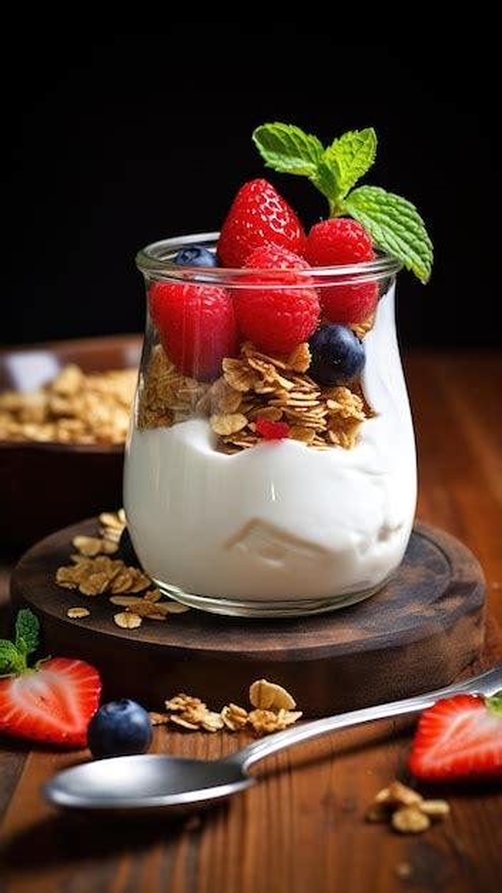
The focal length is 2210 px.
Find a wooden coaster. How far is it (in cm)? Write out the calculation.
Position in the image: (277, 648)
Endpoints: (46, 635), (482, 635)
Apparent size = 482 - 46 = 436 px
True size ≈ 11.1 cm
Depth = focal length · true size / apparent size = 2210 · 11.1 / 436 = 56.3 cm
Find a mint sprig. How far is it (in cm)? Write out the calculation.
Position in the image: (341, 183)
Endpoints: (273, 123), (432, 257)
Apparent size = √((432 - 273)² + (257 - 123)²) = 208 px
True size ≈ 5.5 cm
Depth = focal length · true size / apparent size = 2210 · 5.5 / 208 = 58.4 cm
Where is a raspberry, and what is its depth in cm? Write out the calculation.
Position in the image: (275, 303)
Endpoints: (274, 246), (278, 353)
Apparent size = √((278 - 274)² + (353 - 246)²) = 107 px
True size ≈ 2.7 cm
Depth = focal length · true size / apparent size = 2210 · 2.7 / 107 = 55.8 cm
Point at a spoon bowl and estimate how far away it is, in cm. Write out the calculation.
Position in the image: (146, 783)
Endpoints: (44, 789), (253, 779)
Apparent size = √((253 - 44)² + (789 - 779)²) = 209 px
True size ≈ 4.8 cm
Depth = focal length · true size / apparent size = 2210 · 4.8 / 209 = 50.8 cm
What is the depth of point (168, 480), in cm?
56.3
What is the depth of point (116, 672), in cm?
56.0
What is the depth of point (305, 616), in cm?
57.4
